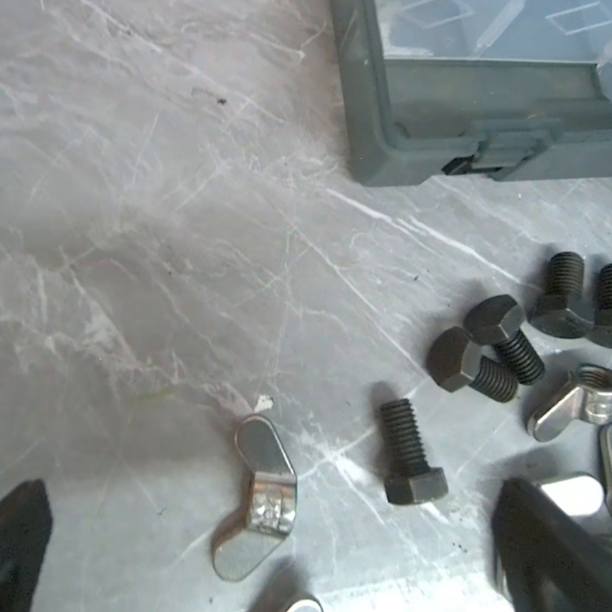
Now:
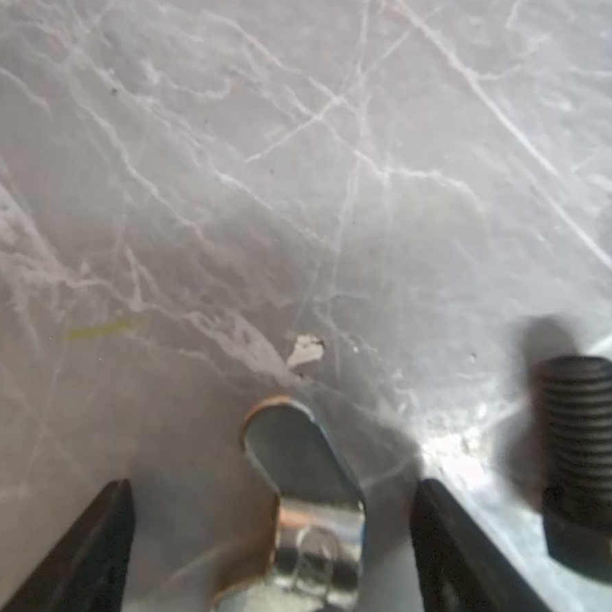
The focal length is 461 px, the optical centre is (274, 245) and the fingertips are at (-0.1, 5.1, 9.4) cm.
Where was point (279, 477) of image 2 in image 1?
[253, 461]
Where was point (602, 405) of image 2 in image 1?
[403, 417]
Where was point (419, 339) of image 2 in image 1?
[320, 395]
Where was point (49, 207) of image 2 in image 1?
[132, 329]
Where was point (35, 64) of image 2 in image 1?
[131, 259]
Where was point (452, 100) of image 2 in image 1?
[328, 279]
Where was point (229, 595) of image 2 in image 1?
[225, 544]
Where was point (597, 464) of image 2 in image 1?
[403, 446]
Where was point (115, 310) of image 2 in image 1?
[163, 383]
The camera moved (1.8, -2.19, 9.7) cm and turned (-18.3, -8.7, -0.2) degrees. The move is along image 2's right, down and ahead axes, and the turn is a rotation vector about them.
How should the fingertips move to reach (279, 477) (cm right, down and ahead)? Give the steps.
In image 1: (253, 461)
Lens distortion: small
Corrected for the turn = (253, 461) rotated by (18.3, 8.7, 0.2) degrees = (322, 300)
Shift in y = 300 - 477 = -177 px
Pixels from centre = 300 - 245 = 55 px
Depth = (focal length * move down - pixels from centre * move ahead) / shift = (461 * (-2.19) - 55 * 9.7) / (-177) = (-1009.59 - 533.5) / (-177) = -1543.09 / (-177) = 8.7 cm
Right of the camera ≈ 0.1 cm
Down from the camera ≈ 4.1 cm
From the fingertips = (right, down, depth) - fingertips = (0.1, 4.1, 8.7) - (-0.1, 5.1, 9.4) = (0.2, -1.0, -0.7) cm
Between the fingers? maybe
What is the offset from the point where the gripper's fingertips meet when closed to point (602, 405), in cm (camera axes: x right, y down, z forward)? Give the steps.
In image 1: (403, 417)
Lens distortion: small
Corrected for the turn = (403, 417) rotated by (18.3, 8.7, 0.2) degrees = (471, 267)
Shift in y = 267 - 405 = -138 px
Pixels from centre = 267 - 245 = 22 px
Depth = (focal length * move down - pixels from centre * move ahead) / shift = (461 * (-2.19) - 22 * 9.7) / (-138) = (-1009.59 - 213.4) / (-138) = -1222.99 / (-138) = 8.9 cm
Right of the camera ≈ 6.3 cm
Down from the camera ≈ 2.9 cm
From the fingertips = (right, down, depth) - fingertips = (6.3, 2.9, 8.9) - (-0.1, 5.1, 9.4) = (6.4, -2.2, -0.5) cm
Between the fingers? no
